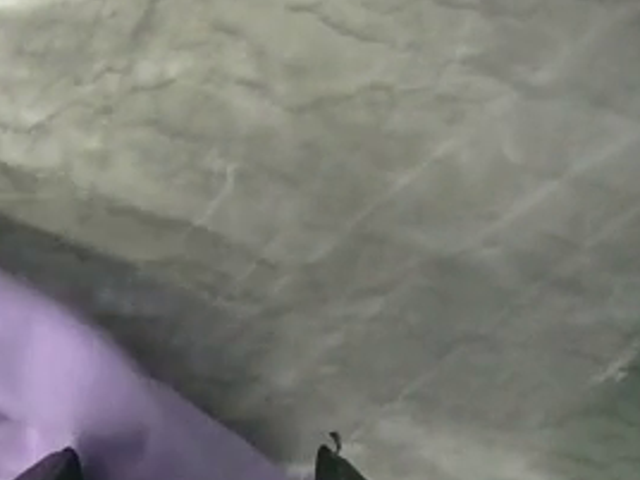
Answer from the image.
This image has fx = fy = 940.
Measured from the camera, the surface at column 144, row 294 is 6.3in away.
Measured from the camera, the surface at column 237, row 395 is 6.8in away.
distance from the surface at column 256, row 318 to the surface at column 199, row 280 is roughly 0.5in
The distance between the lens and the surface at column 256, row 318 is 6.5in.
